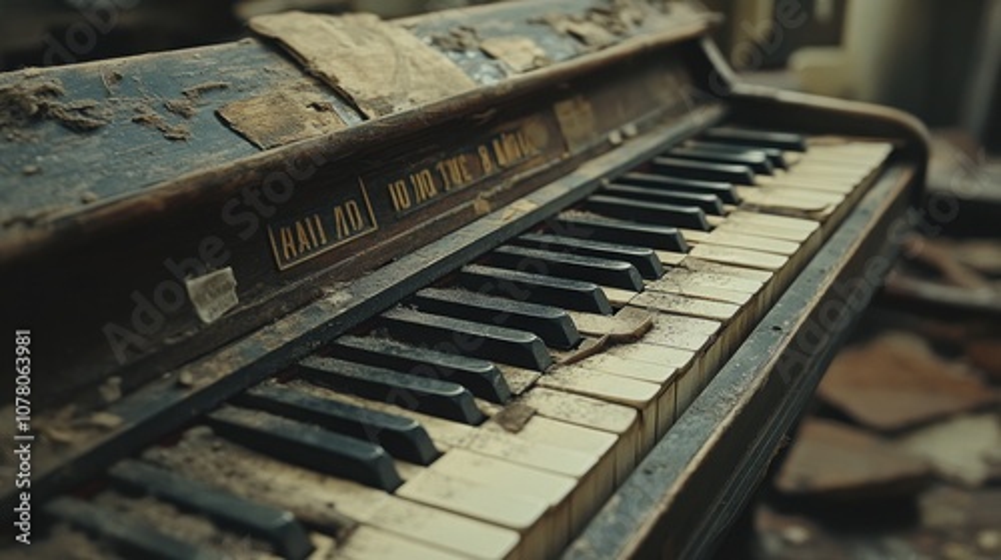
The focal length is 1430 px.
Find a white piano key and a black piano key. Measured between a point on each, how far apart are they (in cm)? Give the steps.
White piano key: pixel (613, 395), depth ~ 64.1 cm
Black piano key: pixel (347, 421), depth ~ 60.4 cm
Gap in the image plane ~ 11.5 cm
Depth gap = 64.1 - 60.4 = 3.7 cm
Distance = sqrt(gap in the image plane**2 + depth gap**2) = sqrt(11.5**2 + 3.7**2) = 12.1 cm
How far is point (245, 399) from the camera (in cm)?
62.3
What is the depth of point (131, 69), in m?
0.69
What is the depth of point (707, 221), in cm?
85.2
